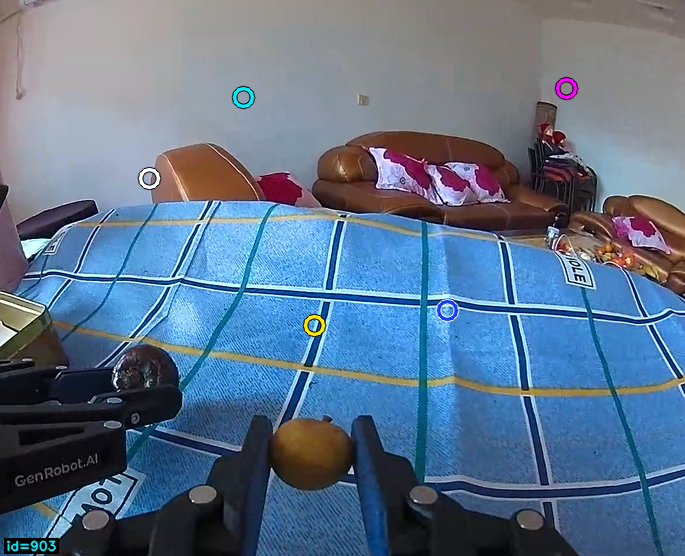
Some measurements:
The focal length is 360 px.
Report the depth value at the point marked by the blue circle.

It's roughly 10.7 in from the lens.

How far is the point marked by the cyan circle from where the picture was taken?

Roughly 87.4 in from the viewpoint.

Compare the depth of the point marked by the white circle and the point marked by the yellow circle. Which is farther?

That would be the point marked by the white circle.

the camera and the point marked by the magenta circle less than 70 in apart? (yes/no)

no

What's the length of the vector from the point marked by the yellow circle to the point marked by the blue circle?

It's about 4.1 in.

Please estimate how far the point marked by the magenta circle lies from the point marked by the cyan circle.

Looks like 140.2 in.

